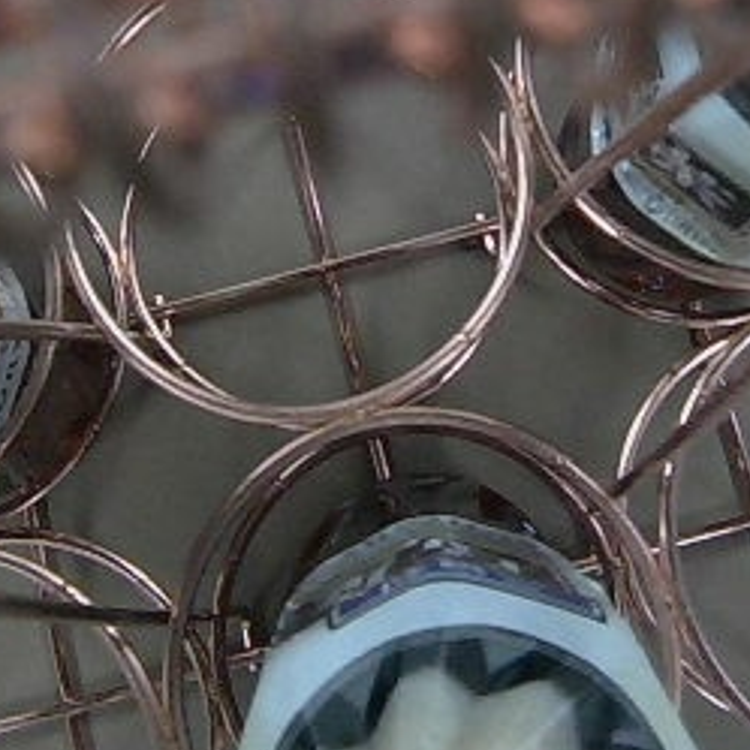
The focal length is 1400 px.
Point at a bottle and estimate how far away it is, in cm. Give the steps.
Location: (462, 727)
Endpoints: (254, 704), (670, 704)
Apparent span = 670 - 254 = 416 px
True span: about 5.7 cm
Distance from the camera = focal length * true span / apparent span = 1400 * 5.7 / 416 = 19.2 cm
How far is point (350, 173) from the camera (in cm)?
37.0
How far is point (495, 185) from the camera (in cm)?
36.4
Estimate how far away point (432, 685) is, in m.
0.19
